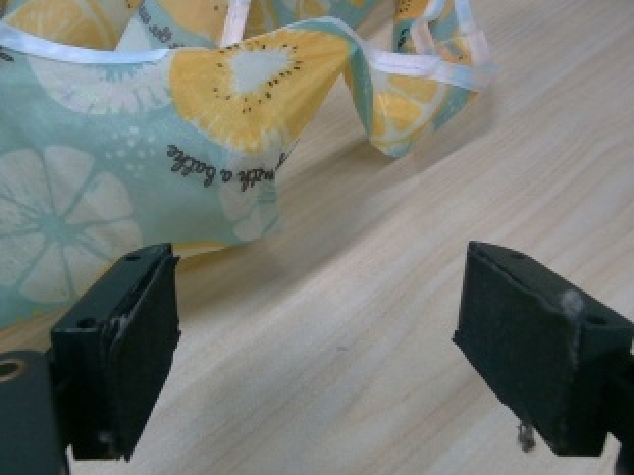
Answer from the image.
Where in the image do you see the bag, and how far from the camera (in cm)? (56, 147), 10.3 centimetres
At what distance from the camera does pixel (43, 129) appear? 10.1 centimetres
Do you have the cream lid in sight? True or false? False
